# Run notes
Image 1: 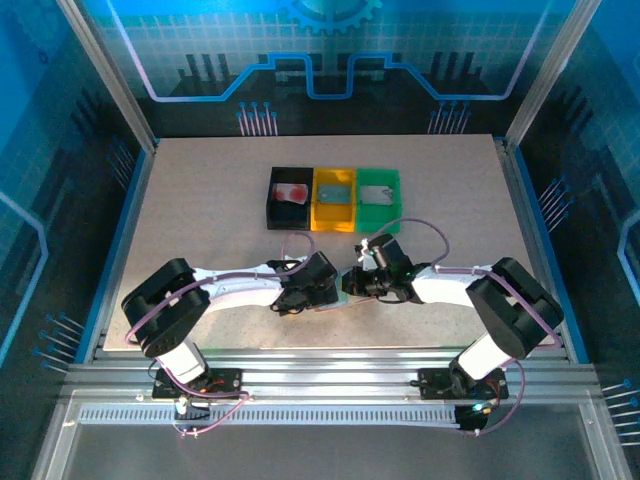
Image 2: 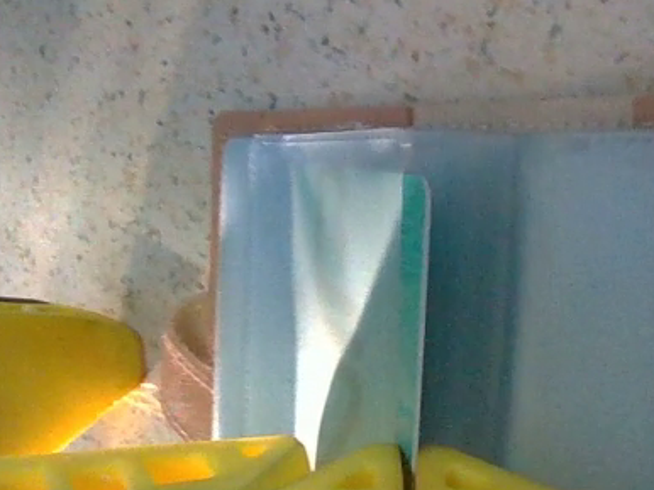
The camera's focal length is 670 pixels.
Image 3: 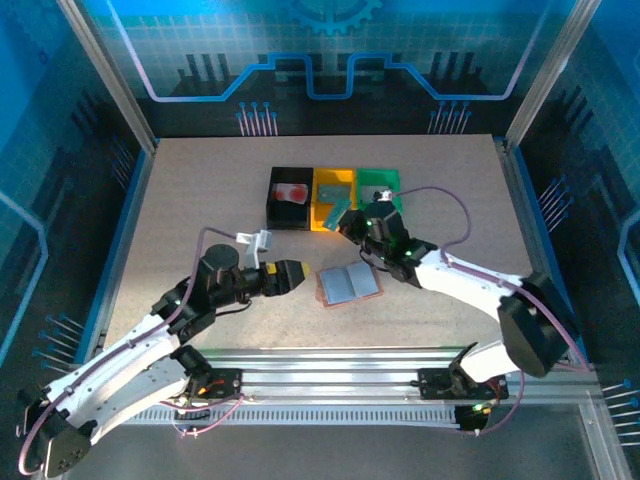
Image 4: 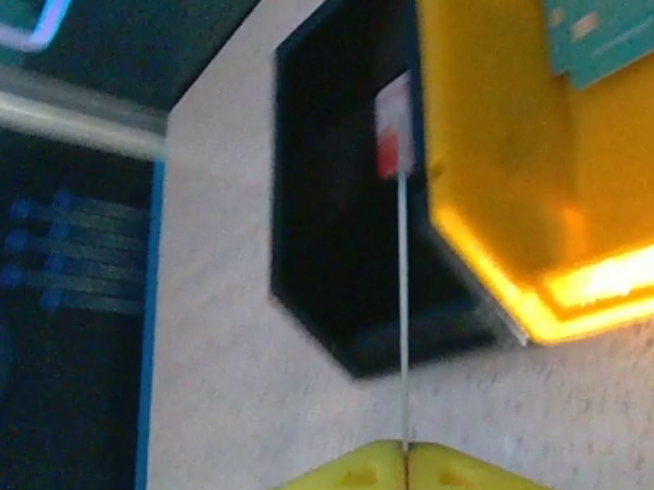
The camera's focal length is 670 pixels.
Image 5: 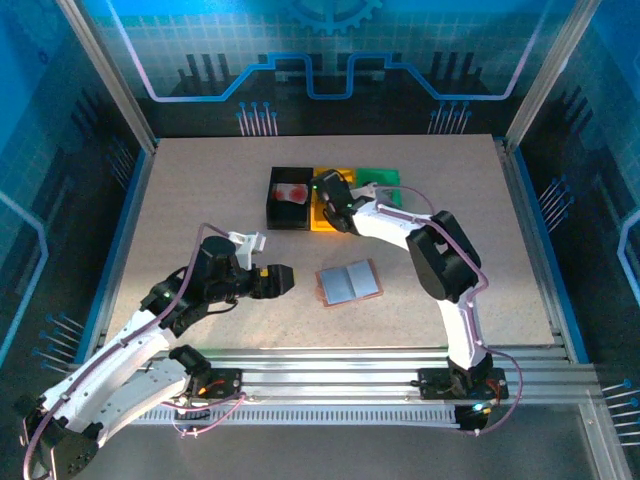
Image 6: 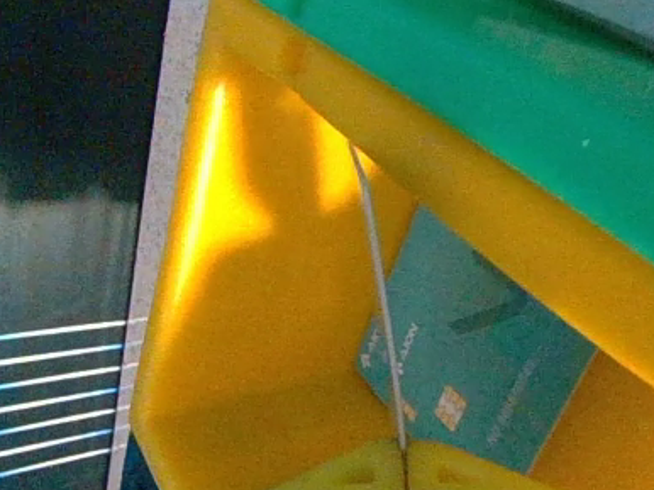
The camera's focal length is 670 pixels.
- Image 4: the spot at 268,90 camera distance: 566mm
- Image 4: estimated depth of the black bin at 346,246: 343mm
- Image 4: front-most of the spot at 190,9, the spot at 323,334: the spot at 323,334
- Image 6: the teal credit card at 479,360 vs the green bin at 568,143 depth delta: 102mm
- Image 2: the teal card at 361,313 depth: 119mm
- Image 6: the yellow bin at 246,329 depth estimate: 175mm
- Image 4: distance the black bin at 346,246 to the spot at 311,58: 103mm
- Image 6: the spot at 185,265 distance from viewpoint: 154mm
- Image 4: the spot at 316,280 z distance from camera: 326mm
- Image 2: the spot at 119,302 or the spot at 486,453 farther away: the spot at 119,302
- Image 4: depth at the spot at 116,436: 701mm
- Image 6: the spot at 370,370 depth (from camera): 204mm
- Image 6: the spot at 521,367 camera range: 157mm
